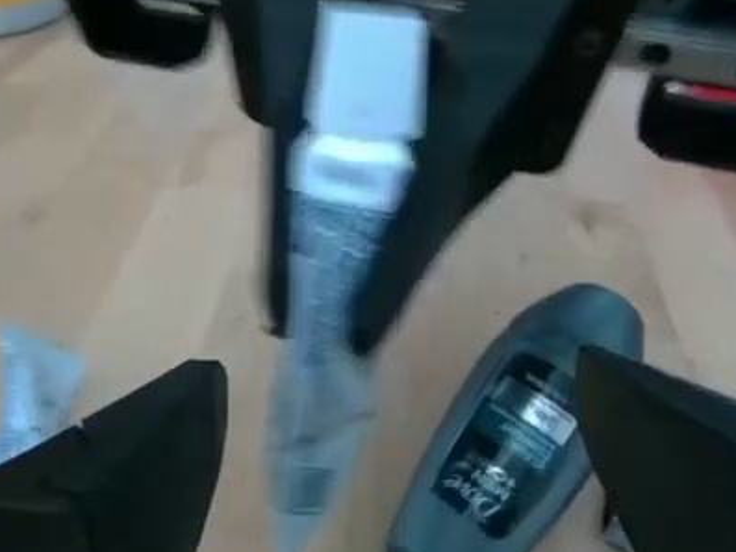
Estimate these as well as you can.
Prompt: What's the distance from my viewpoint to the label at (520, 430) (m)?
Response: 0.168 meters

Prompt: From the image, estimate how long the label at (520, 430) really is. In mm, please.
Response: 45 millimeters

